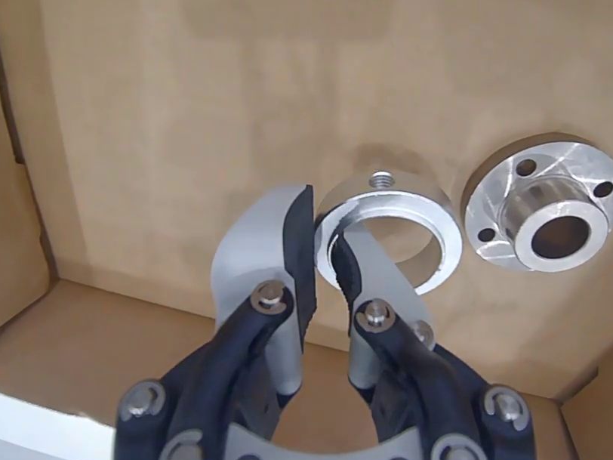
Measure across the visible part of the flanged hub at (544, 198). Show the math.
True size ≈ 4.6 cm
Edge pixels: (536, 271), (551, 138)
Apparent size = √((551 − 536)² + (271 − 138)²) = 134 px
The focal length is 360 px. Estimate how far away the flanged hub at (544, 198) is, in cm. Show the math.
Distance from the camera = focal length × true size / apparent size = 360 × 4.6 / 134 = 12.4 cm
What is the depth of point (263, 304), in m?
0.090
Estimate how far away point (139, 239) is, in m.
0.171
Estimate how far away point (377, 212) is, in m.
0.120
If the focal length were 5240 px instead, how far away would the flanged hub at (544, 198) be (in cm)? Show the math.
Distance from the camera = focal length × true size / apparent size = 5240 × 4.6 / 134 = 179.9 cm
